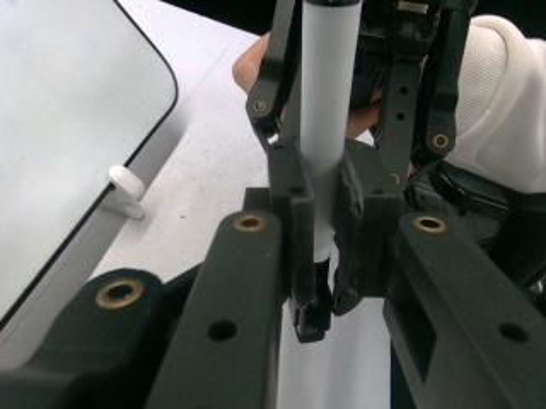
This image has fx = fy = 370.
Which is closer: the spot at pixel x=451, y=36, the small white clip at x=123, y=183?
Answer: That's the spot at pixel x=451, y=36.
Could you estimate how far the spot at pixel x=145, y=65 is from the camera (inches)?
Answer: Around 10.8 in.
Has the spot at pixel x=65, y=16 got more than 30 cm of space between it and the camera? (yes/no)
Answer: no
